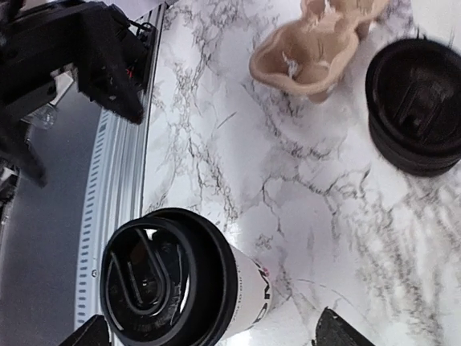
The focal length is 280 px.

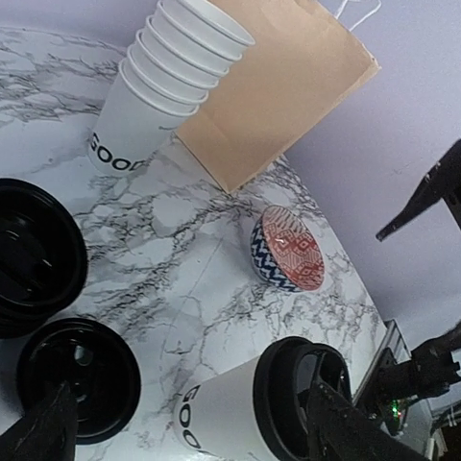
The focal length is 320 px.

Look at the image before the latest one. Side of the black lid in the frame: right.
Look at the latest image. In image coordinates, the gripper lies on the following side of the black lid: right.
